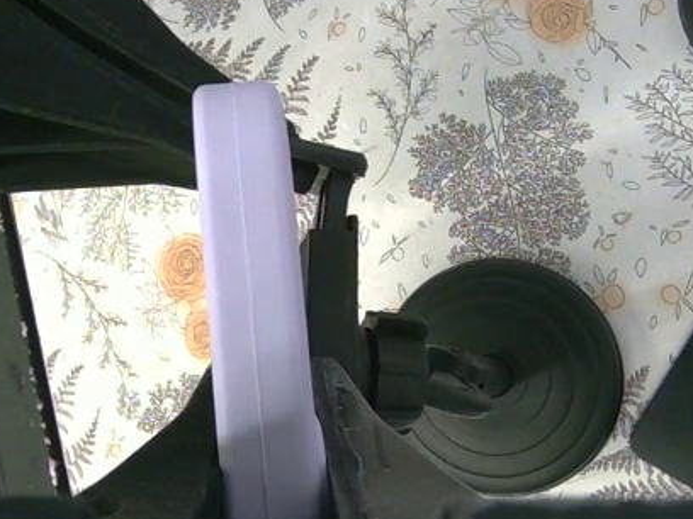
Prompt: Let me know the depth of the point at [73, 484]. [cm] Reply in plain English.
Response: The camera is 42.7cm from the point at [73, 484].

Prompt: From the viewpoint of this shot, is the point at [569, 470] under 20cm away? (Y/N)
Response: N

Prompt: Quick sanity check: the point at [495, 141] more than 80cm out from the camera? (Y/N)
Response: N

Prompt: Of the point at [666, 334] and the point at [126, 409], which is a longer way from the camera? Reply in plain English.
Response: The farther one is the point at [126, 409].

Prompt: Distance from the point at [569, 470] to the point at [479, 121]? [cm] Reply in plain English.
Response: My estimate is 17.5cm.

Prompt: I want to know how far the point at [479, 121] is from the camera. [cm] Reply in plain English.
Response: The depth is 38.0cm.

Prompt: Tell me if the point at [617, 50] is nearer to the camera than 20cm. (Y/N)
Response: N

